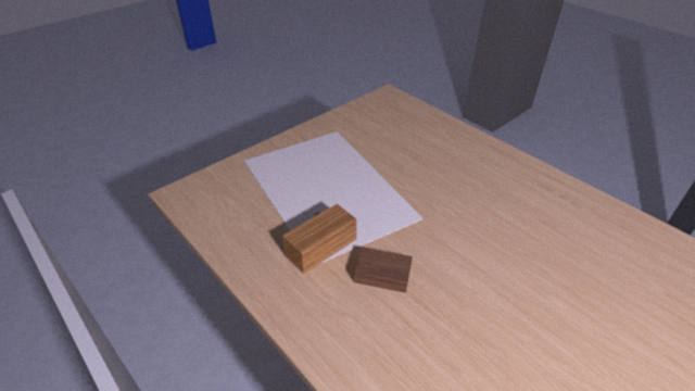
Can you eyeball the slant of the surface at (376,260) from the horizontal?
0 degrees

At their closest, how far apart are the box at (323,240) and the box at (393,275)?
4 centimeters

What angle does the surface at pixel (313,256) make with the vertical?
0 degrees

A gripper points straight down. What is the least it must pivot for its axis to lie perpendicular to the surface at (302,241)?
0 degrees

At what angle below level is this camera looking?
42 degrees

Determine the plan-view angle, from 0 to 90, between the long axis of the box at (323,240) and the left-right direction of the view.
42 degrees

